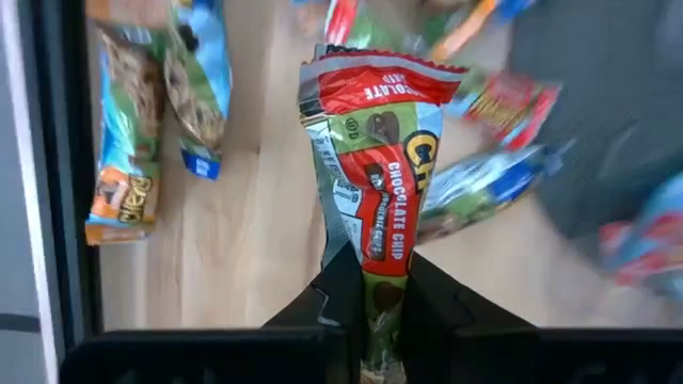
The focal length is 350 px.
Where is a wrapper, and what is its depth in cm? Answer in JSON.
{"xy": [197, 73], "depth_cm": 17.2}
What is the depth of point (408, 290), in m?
0.080
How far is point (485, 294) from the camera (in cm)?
25.1
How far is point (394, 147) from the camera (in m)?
0.076
